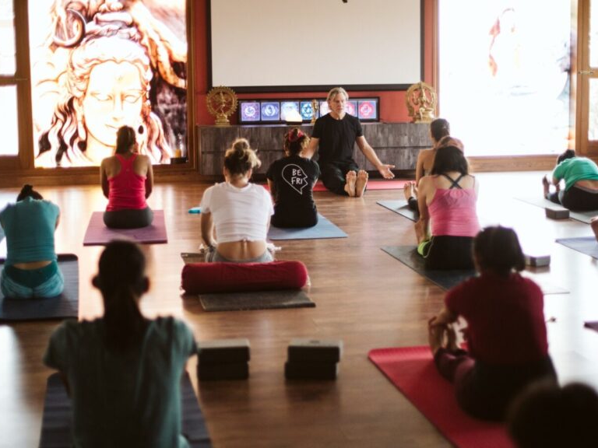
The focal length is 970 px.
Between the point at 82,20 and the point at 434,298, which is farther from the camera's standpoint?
the point at 82,20

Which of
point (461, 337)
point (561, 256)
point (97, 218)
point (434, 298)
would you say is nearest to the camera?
point (461, 337)

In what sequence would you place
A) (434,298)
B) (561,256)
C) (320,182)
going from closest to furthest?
(434,298), (561,256), (320,182)

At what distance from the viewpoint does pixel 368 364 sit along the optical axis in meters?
4.18

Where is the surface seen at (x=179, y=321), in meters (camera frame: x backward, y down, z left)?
(-2.66, 0.27, 0.33)

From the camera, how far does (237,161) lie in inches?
220

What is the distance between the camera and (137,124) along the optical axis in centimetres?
1110

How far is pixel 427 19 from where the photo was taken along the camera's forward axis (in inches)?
458

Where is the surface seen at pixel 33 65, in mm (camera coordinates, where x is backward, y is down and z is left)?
(-10788, -1755, 2944)

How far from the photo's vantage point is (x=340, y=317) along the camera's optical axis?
496 cm

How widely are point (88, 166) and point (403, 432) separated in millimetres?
8206

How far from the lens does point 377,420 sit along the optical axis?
11.6 ft

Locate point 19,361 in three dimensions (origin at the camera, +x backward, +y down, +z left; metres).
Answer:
(-4.30, 0.61, 1.23)

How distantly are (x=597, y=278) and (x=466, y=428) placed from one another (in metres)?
2.79

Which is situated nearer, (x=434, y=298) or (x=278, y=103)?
(x=434, y=298)

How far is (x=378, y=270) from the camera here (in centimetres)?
612

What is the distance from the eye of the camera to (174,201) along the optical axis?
30.8ft

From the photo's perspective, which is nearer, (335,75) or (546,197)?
(546,197)

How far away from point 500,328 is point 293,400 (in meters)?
0.90

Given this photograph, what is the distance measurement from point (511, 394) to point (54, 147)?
28.0ft

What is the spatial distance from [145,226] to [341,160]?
9.05 ft

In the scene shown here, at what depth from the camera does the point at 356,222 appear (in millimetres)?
7982

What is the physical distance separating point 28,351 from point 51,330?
0.31m
